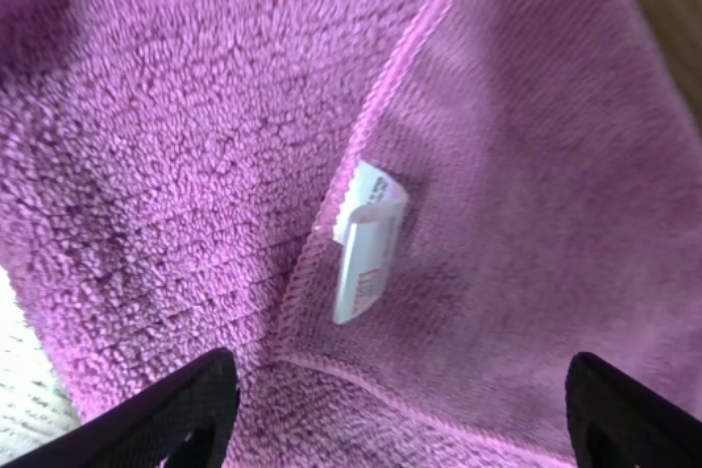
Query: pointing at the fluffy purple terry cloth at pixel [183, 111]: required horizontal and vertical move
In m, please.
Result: 0.049 m left, then 0.055 m up
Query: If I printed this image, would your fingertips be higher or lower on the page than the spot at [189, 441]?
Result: higher
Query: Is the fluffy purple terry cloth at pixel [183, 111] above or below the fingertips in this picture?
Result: above
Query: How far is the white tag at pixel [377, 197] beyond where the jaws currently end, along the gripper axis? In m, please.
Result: 0.033 m
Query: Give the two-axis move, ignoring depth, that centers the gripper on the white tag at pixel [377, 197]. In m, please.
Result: 0.005 m left, then 0.032 m up
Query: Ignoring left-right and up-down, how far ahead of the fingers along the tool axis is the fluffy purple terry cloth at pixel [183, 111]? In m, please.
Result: 0.028 m
